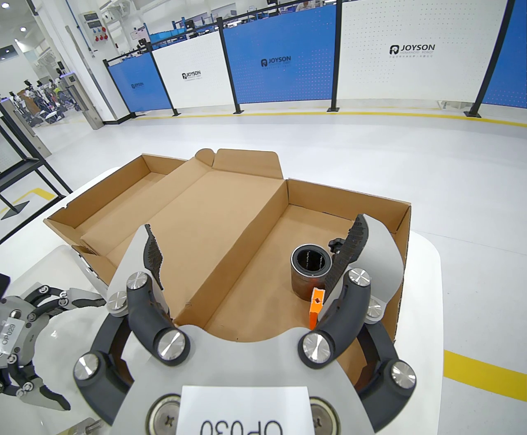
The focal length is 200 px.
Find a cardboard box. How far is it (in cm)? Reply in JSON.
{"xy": [225, 218], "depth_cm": 35.4}
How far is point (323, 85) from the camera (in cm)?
228.9
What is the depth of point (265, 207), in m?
0.36
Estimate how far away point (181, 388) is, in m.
0.05
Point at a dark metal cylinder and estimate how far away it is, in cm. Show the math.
Location: (310, 260)
Edge pixels: (300, 297), (316, 245)
Span in the image = √((316 - 300)² + (297 - 245)²) = 54 px
True span ≈ 7.8 cm
Depth = focal length × true span / span in the image = 200 × 7.8 / 54 = 28.9 cm
